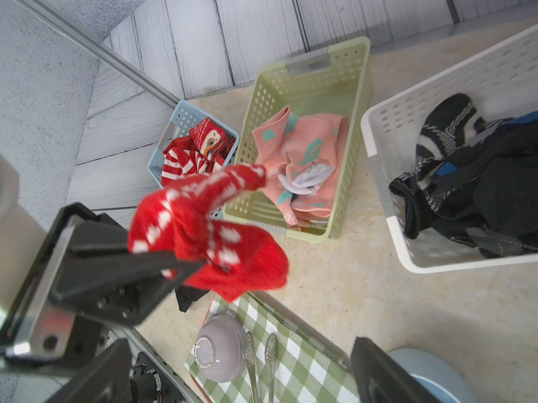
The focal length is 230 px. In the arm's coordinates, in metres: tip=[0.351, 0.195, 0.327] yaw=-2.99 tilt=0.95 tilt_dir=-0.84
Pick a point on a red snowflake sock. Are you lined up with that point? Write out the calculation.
Red snowflake sock: pixel (246, 259)
Where the gripper would land if lowered vertically: (373, 303)
Offset right in the image ≈ -0.016 m
Offset up in the image ≈ 0.036 m
Image right, in the arm's axes = (cos(yaw), sin(yaw)) = (cos(-2.99), sin(-2.99)) = (-0.989, -0.151)
Image up, in the arm's axes = (-sin(yaw), cos(yaw)) = (0.151, -0.989)
Move = offset right · image right + offset up · image up = -0.016 · (-0.989, -0.151) + 0.036 · (0.151, -0.989) = (0.021, -0.033) m
Target = tip + move = (0.351, 0.195) + (0.021, -0.033) = (0.372, 0.162) m
Distance to move = √(0.021² + (-0.033)²) = 0.039 m
Lined up (within 0.02 m)? 0.039 ≥ 0.02, so no
